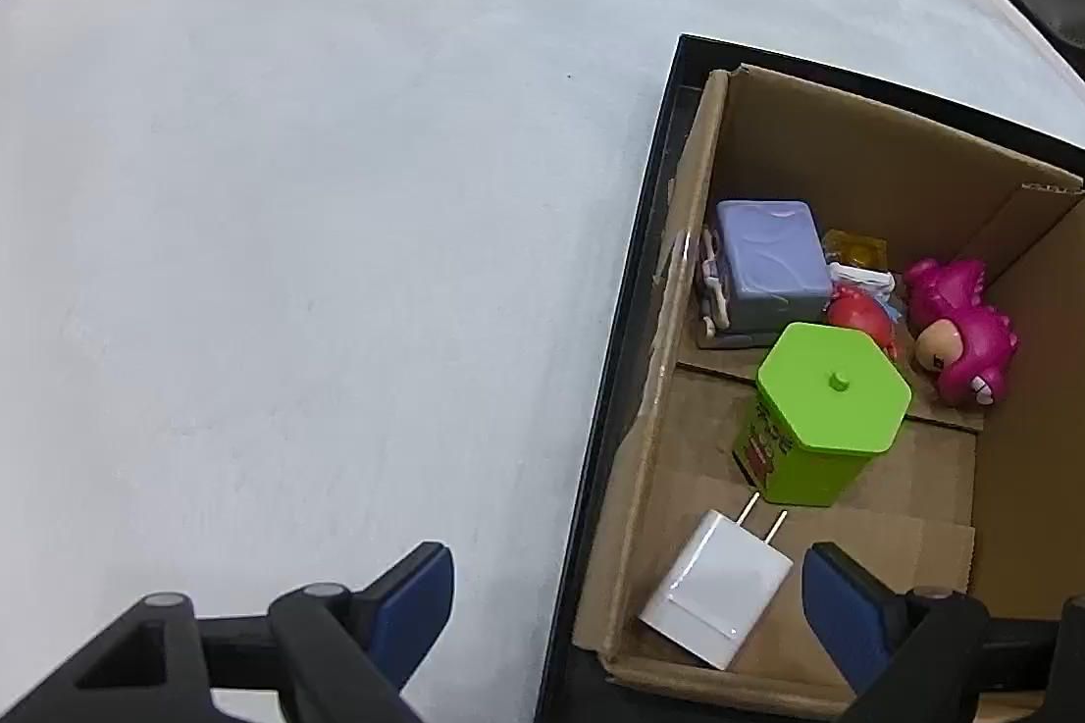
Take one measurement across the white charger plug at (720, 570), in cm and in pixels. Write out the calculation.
Physical size ≈ 3.4 cm
Endpoints: (684, 547), (768, 601)
Size in the image = √((768 − 684)² + (601 − 547)²) = 100 px
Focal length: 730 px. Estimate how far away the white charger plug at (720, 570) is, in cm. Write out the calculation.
Distance = focal length × physical size ÷ size in the image = 730 × 3.4 ÷ 100 = 24.8 cm
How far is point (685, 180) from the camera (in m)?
0.224
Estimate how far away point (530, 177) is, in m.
0.319
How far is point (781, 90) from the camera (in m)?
0.228
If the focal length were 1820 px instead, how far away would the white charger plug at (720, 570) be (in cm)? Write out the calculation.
Distance = focal length × physical size ÷ size in the image = 1820 × 3.4 ÷ 100 = 61.9 cm
